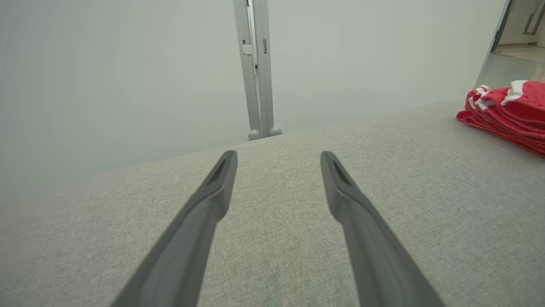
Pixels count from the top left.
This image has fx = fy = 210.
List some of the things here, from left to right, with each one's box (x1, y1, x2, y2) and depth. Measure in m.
1. white partition panel: [0, 0, 250, 202], 0.485 m
2. white partition panel: [268, 0, 505, 133], 0.625 m

